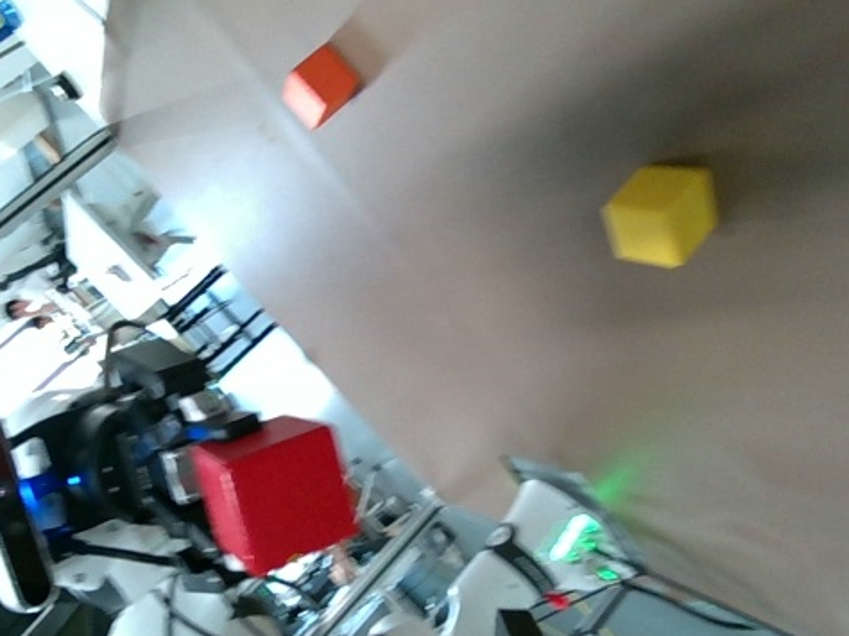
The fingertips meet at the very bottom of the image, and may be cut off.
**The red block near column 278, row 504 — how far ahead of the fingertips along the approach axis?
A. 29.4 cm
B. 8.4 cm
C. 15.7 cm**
C

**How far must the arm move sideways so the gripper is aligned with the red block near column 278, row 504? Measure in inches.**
0.7 in left

